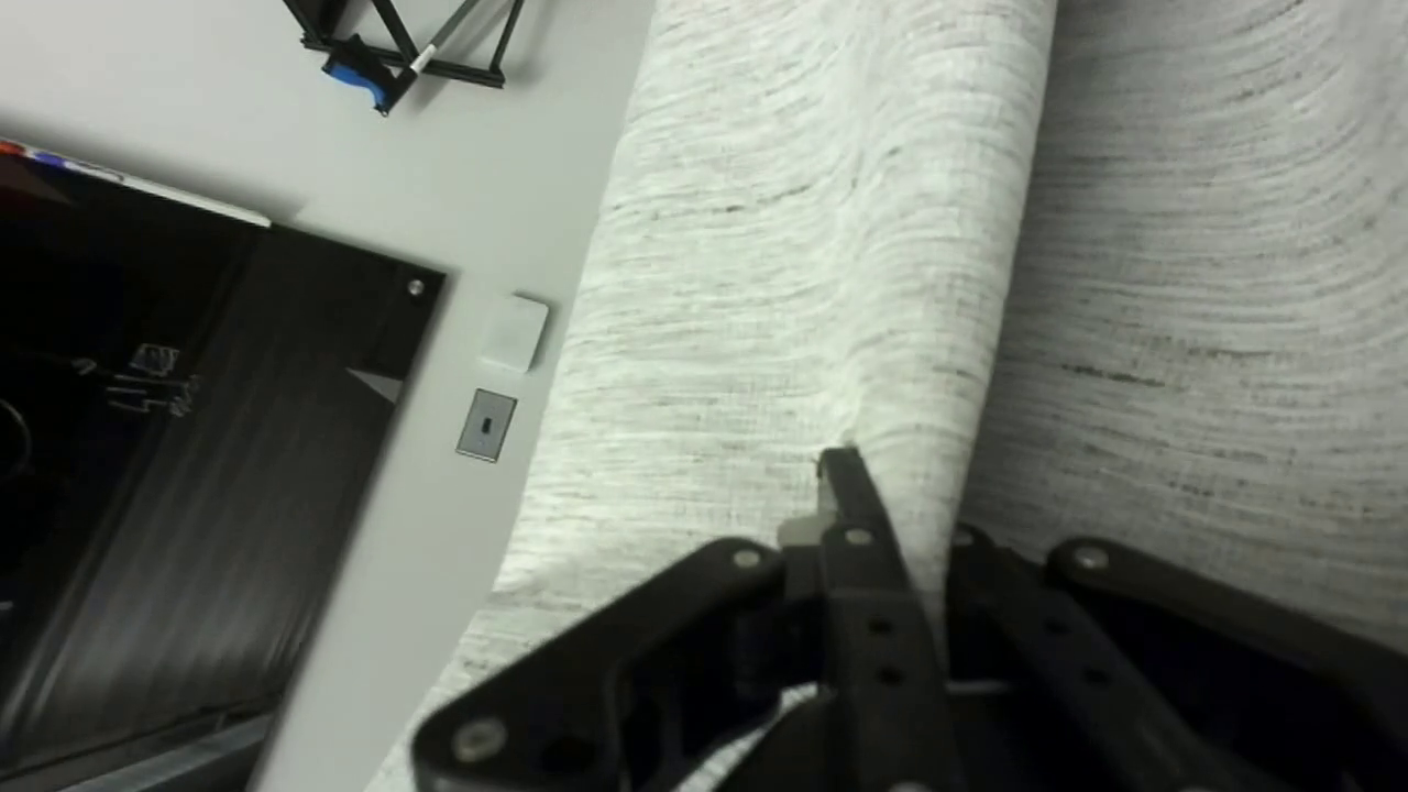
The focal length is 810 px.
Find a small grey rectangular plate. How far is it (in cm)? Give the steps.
Location: (491, 410)
Opposite edges: (475, 457), (496, 394)
Apparent span = sqrt((496 - 475)^2 + (457 - 394)^2) = 66 px
Physical span: about 11.0 cm
Distance from the camera = focal length * physical span / apparent span = 810 * 11.0 / 66 = 135.0 cm
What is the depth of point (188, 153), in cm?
140.7
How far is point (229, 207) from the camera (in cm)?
138.1
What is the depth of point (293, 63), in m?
1.464
